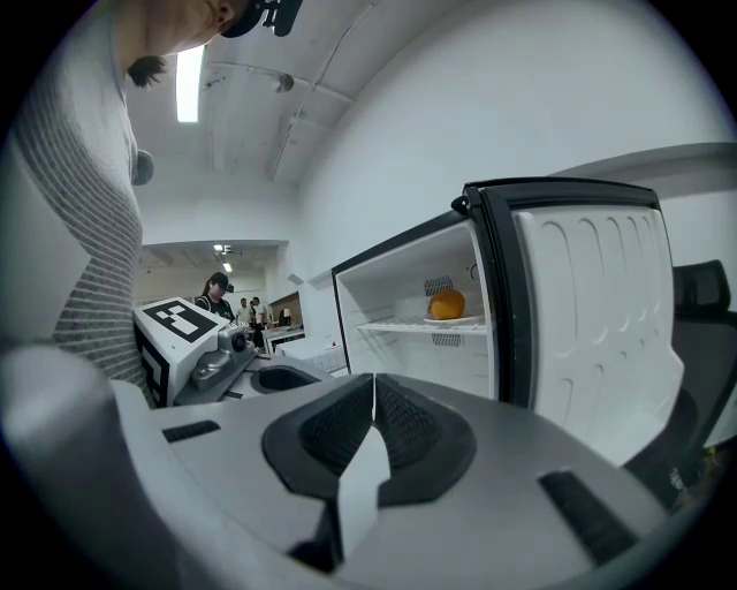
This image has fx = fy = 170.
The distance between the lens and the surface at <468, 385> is 40.9cm.
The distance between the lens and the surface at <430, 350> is 50.2cm.
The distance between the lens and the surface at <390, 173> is 106.6cm.
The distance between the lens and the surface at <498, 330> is 15.1cm.
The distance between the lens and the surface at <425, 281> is 50.2cm.
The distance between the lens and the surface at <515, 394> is 13.5cm.
